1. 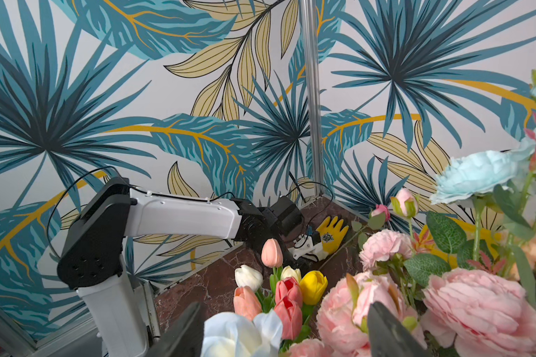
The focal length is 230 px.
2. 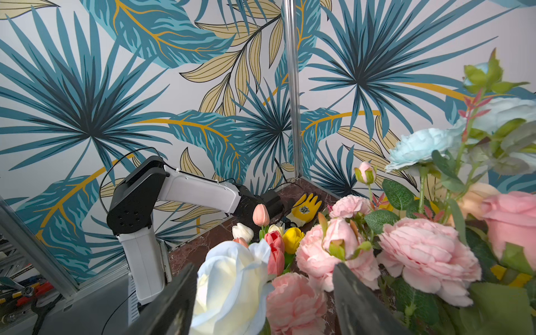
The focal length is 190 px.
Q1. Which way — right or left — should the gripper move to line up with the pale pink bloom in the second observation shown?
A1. right

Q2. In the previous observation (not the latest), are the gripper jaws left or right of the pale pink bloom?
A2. left

